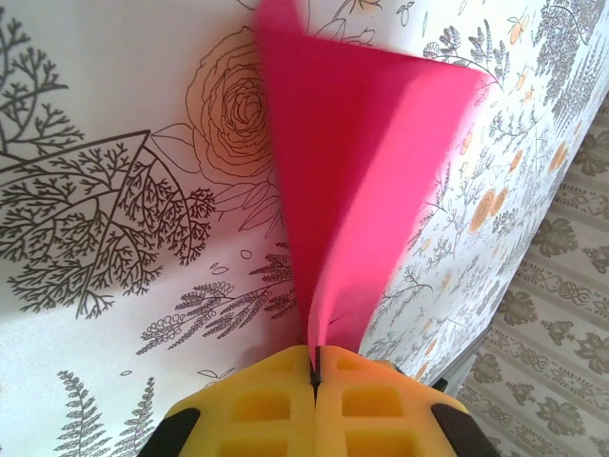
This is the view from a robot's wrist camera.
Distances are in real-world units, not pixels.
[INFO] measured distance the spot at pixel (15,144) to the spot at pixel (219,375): 10.4 centimetres
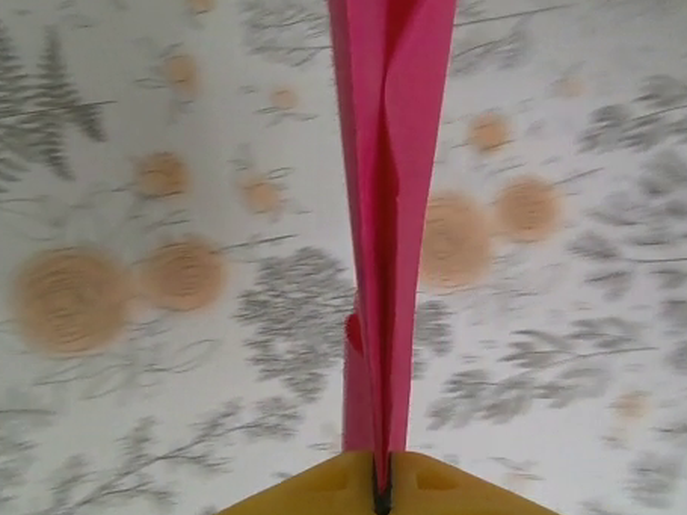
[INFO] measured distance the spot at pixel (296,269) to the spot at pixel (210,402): 6.0 centimetres
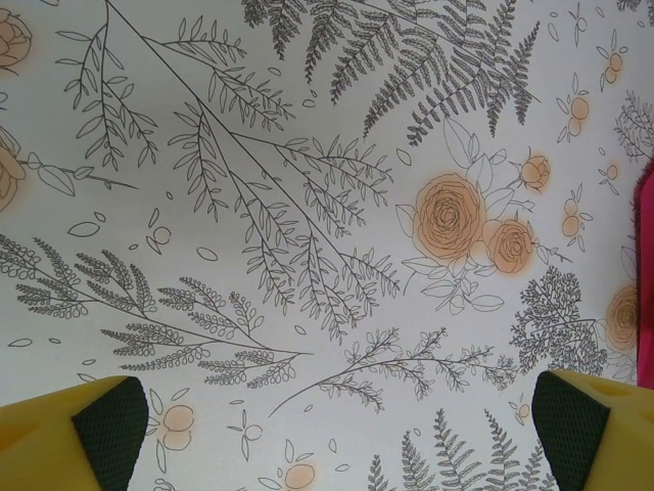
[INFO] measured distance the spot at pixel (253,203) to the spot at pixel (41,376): 9.0 centimetres
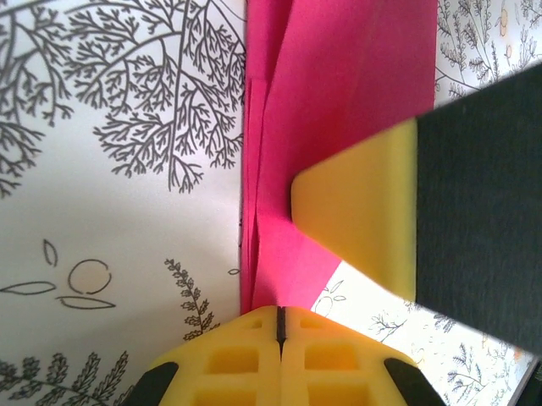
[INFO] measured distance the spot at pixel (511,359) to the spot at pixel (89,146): 35.6 centimetres
